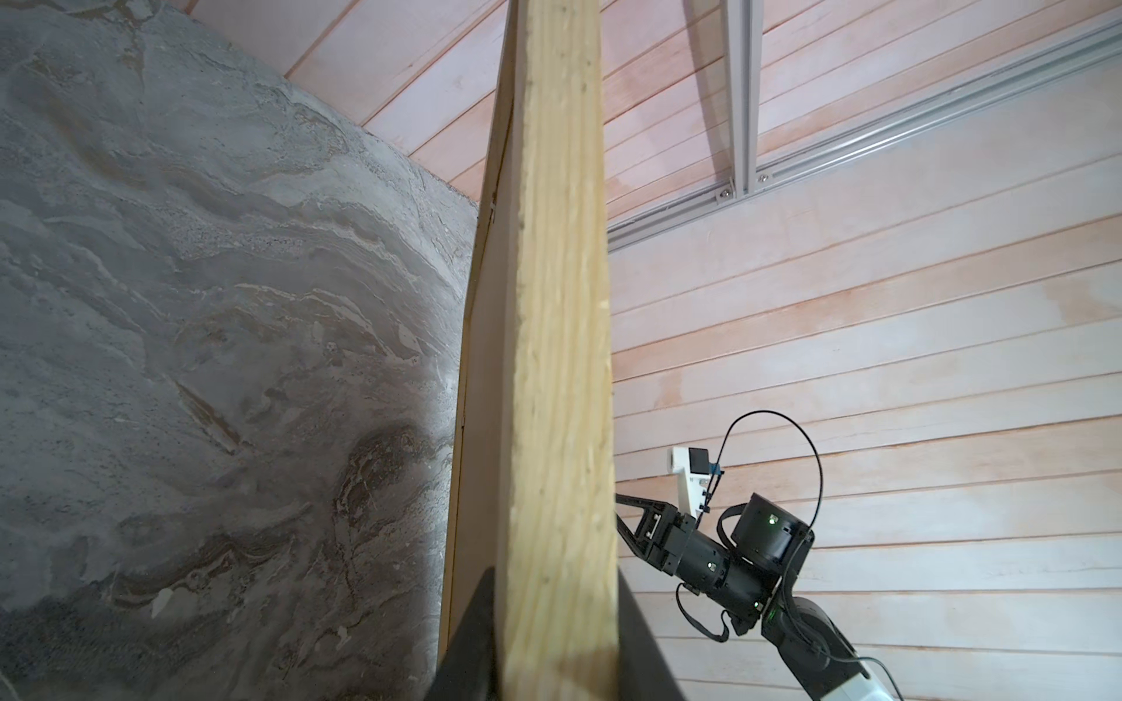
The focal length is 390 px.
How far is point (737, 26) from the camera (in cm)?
35.0
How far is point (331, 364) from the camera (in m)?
0.325
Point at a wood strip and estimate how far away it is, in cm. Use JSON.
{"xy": [890, 188], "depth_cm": 61.3}
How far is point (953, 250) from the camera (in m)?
0.581
